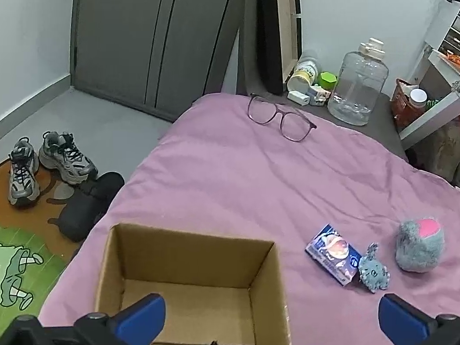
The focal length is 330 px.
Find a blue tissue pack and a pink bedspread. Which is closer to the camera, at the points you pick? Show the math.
Blue tissue pack: at (333, 253), depth ≈ 41.9 cm
Pink bedspread: at (221, 174), depth ≈ 47.7 cm
Depths: 41.9 < 47.7
Closer: blue tissue pack
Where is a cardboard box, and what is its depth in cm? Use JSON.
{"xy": [221, 289], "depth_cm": 35.4}
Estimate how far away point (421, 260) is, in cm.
42.5
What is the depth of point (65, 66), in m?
1.182
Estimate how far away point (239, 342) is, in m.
0.319
